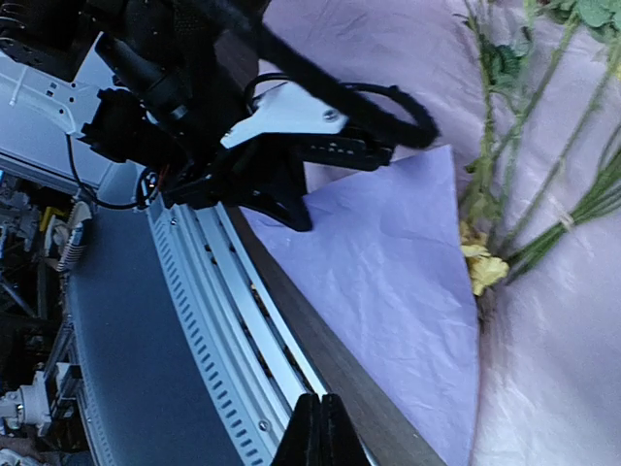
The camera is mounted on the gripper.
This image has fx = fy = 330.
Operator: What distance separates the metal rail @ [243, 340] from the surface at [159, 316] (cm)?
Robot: 15.4 centimeters.
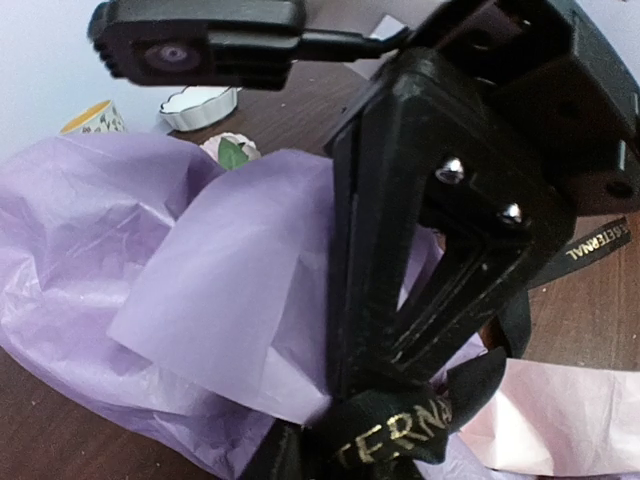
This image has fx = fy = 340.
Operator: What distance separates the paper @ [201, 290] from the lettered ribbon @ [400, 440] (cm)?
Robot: 6.5 centimeters.
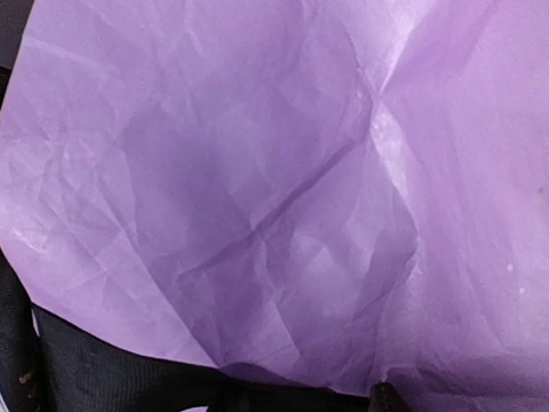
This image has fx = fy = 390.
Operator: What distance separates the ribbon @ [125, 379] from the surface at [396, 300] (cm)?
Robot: 7.2 centimeters.
